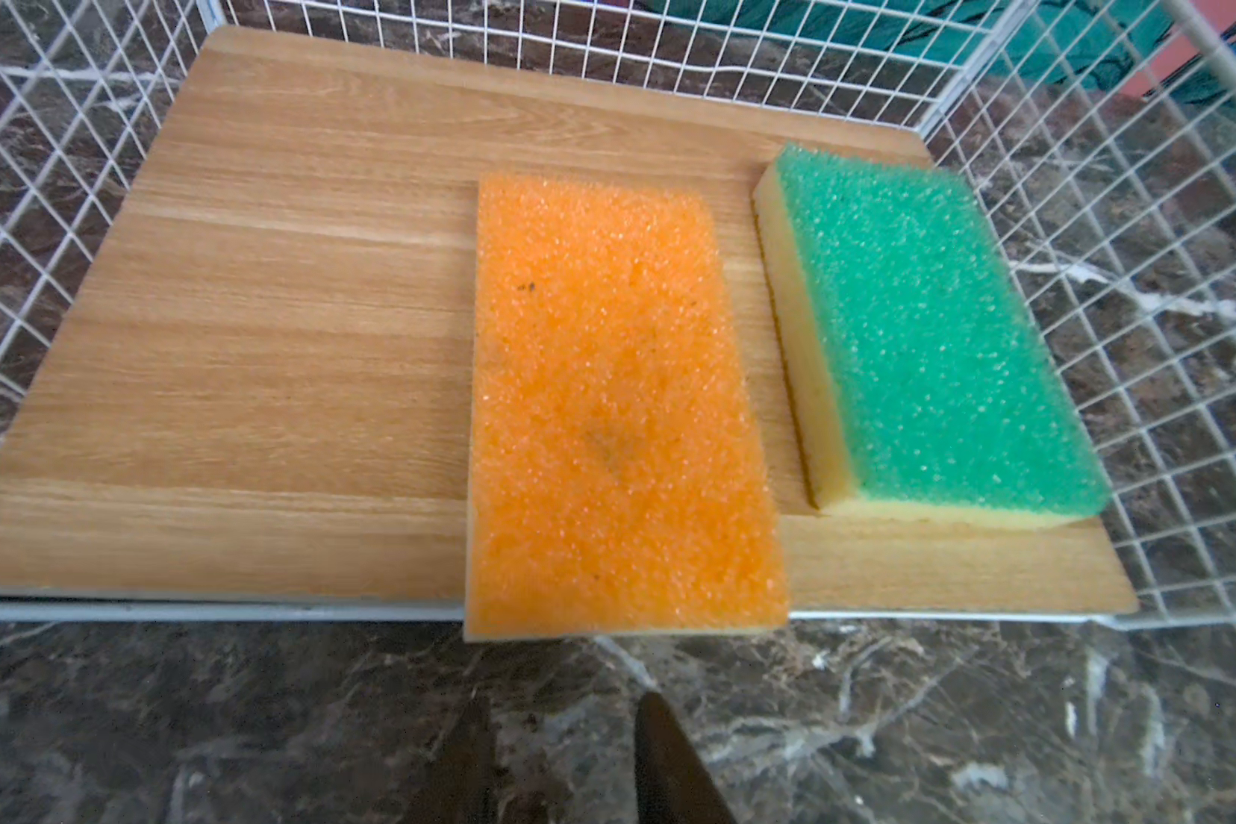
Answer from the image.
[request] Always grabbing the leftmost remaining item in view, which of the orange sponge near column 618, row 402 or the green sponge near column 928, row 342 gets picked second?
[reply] the green sponge
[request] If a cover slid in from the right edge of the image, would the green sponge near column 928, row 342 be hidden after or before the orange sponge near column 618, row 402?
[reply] before
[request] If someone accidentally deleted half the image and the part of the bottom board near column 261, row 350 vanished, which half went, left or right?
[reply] left
